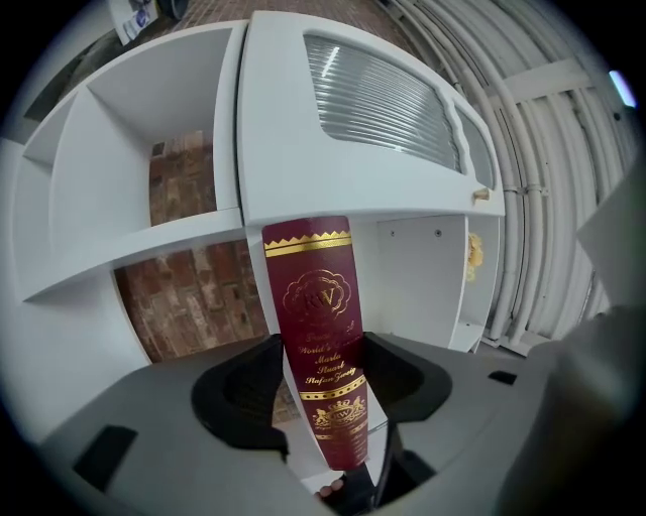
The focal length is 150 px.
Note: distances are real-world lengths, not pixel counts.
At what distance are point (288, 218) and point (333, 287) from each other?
2.03 inches

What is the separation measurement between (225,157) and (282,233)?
0.252 ft

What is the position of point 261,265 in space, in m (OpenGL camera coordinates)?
(-0.044, -0.005, -0.107)

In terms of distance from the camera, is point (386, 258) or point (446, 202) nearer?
point (446, 202)

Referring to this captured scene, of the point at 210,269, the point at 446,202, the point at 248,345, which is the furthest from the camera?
the point at 210,269

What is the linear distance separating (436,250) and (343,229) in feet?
0.951

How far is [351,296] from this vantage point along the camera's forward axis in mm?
79

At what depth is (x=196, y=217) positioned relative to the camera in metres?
0.086

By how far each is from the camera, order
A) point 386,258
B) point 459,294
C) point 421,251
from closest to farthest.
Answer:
point 459,294 < point 421,251 < point 386,258

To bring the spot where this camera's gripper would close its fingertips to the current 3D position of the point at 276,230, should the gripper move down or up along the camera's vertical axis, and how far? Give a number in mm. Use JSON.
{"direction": "up", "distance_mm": 68}

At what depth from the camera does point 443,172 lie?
0.462 ft

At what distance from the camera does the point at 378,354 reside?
0.068 metres

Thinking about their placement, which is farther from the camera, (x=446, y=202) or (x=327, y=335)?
(x=446, y=202)

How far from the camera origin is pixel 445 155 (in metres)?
0.156

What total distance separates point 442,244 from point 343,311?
0.952 feet

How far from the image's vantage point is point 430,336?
298mm

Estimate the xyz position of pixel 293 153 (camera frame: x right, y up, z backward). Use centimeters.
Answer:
(-2.0, 7.0, -9.0)

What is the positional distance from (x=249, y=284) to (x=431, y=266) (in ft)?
1.441

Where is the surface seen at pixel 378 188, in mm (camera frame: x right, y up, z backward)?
(44, 55, -110)

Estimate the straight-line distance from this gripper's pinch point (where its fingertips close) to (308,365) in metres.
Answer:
0.040

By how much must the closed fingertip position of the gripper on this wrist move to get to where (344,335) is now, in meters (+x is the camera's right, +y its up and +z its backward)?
(0.004, 0.012, 0.034)

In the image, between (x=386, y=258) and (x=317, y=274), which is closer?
(x=317, y=274)

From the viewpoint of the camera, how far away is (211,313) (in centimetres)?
35.3

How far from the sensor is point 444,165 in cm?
15.1

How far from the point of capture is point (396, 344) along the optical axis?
6.3 centimetres

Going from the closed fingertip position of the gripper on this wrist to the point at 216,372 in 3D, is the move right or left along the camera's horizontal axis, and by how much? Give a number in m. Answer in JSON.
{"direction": "left", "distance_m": 0.046}
